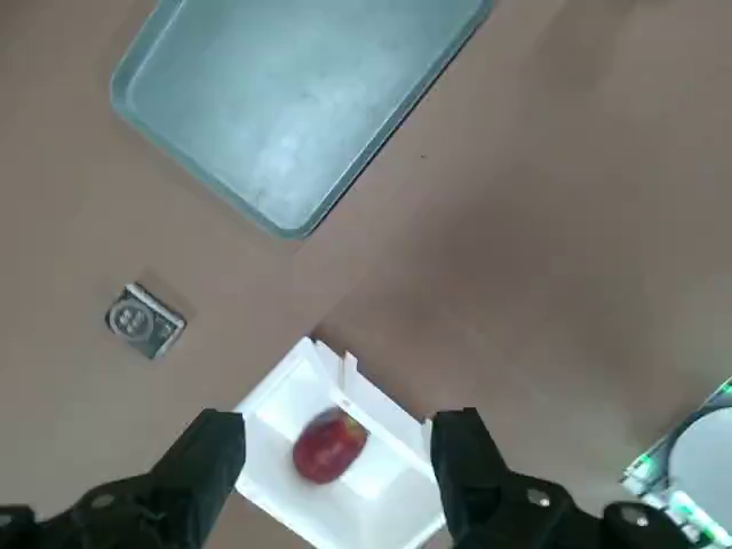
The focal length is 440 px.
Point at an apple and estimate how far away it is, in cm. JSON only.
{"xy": [328, 444], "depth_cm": 49.3}
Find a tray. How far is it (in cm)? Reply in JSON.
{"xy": [297, 104], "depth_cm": 45.8}
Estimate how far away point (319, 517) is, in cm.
49.3
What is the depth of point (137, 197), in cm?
48.0
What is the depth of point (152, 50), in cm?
44.4
